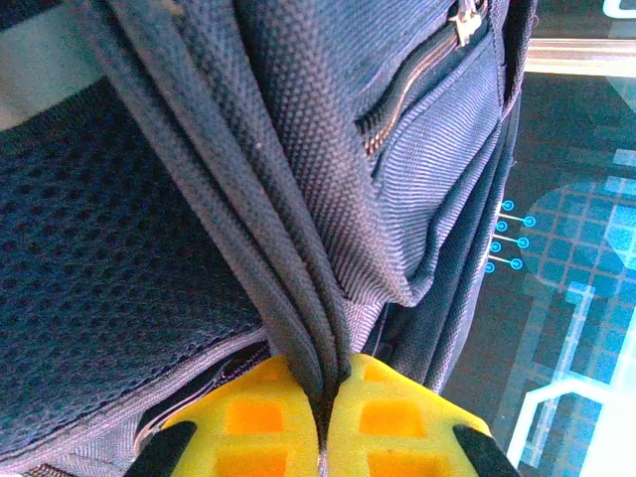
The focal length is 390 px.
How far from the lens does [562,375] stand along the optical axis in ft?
1.96

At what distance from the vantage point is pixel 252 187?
62 millimetres

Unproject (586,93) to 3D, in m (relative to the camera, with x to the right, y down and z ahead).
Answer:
(0.427, -0.229, 0.607)

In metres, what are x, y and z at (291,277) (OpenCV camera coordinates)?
(-0.004, 0.007, 0.066)

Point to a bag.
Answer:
(328, 149)

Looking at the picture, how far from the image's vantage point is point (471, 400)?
0.66 m

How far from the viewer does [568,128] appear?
61.6 centimetres

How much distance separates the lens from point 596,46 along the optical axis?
0.58m

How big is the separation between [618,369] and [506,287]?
0.615 feet

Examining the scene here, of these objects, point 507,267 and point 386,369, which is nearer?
point 386,369

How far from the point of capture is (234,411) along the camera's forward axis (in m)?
0.07

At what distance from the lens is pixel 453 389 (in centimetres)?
66.9

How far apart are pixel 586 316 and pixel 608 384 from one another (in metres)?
0.10

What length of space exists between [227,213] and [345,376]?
1.63 inches

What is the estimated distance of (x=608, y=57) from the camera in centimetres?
58.4

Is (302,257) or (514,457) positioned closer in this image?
(302,257)

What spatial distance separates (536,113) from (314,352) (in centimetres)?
71.3

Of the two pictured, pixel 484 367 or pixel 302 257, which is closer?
pixel 302 257
